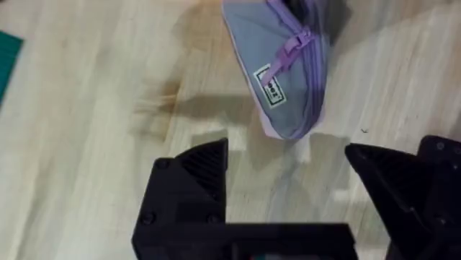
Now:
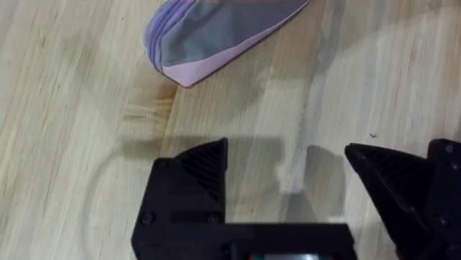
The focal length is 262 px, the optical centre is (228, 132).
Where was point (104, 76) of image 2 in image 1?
[117, 73]
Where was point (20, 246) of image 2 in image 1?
[57, 215]
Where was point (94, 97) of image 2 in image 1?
[109, 93]
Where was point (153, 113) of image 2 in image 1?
[158, 108]
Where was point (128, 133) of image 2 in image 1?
[138, 125]
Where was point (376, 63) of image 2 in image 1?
[375, 59]
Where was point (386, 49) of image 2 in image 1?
[387, 44]
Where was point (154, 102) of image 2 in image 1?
[159, 97]
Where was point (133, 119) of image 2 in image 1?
[142, 113]
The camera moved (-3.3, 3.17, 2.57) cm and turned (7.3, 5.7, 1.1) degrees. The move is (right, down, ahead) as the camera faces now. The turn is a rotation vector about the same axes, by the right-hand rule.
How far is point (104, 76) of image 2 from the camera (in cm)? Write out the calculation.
In image 1: (117, 73)
Lens distortion: small
Without the rotation = (117, 73) rotated by (-7.3, -5.7, -1.1) degrees = (87, 108)
Parallax in y = 108 − 76 = 32 px
Pixels from centre = 108 − 132 = -24 px
Depth = (focal length × move down − pixels from centre × move ahead) / parallax = (262 × 3.17 − (-24) × 2.57) / 32 = (830.54 − (-61.68)) / 32 = 892.22 / 32 = 27.9 cm
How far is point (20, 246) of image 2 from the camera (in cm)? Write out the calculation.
In image 1: (57, 215)
Lens distortion: small
Without the rotation = (57, 215) rotated by (-7.3, -5.7, -1.1) degrees = (8, 266)
Parallax in y = 266 − 246 = 20 px
Pixels from centre = 266 − 132 = 134 px
Depth = (focal length × move down − pixels from centre × move ahead) / parallax = (262 × 3.17 − 134 × 2.57) / 20 = (830.54 − 344.38) / 20 = 486.16 / 20 = 24.3 cm
